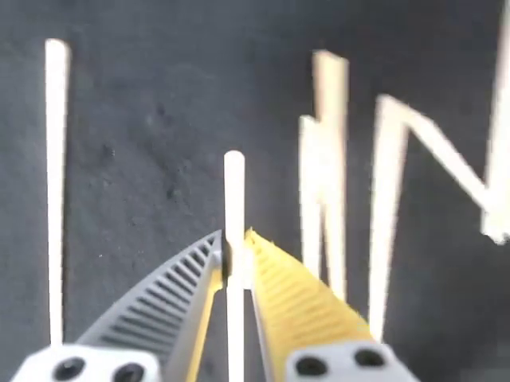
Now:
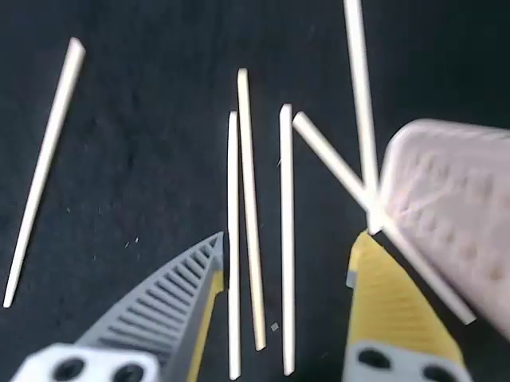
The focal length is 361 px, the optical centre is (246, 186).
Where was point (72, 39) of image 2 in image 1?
[51, 40]
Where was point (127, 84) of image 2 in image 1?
[145, 96]
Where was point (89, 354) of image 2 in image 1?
on the gripper
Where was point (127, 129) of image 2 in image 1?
[154, 155]
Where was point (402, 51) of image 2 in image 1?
out of view
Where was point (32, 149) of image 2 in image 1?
[35, 194]
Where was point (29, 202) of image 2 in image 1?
[48, 254]
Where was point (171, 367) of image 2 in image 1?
on the gripper
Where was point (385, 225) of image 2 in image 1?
[496, 228]
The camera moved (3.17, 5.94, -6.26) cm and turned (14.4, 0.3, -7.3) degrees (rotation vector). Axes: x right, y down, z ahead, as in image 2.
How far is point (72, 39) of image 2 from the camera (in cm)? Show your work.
Match in image 1: (51, 40)
Lens distortion: small
Corrected for the turn = (51, 40) rotated by (-14.4, -0.3, 7.3) degrees = (76, 116)
Disparity in y = 116 - 39 = 77 px
Pixels from centre = 116 - 186 = -70 px
Depth = (focal length * move down - pixels from centre * move ahead) / disparity = (361 * 5.94 - (-70) * (-6.26)) / 77 = (2144.34 - 438.2) / 77 = 1706.14 / 77 = 22.2 cm
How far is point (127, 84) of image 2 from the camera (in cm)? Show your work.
Match in image 1: (145, 96)
Lens distortion: small
Corrected for the turn = (145, 96) rotated by (-14.4, -0.3, 7.3) degrees = (153, 177)
Disparity in y = 177 - 84 = 93 px
Pixels from centre = 177 - 186 = -9 px
Depth = (focal length * move down - pixels from centre * move ahead) / disparity = (361 * 5.94 - (-9) * (-6.26)) / 93 = (2144.34 - 56.34) / 93 = 2088 / 93 = 22.5 cm
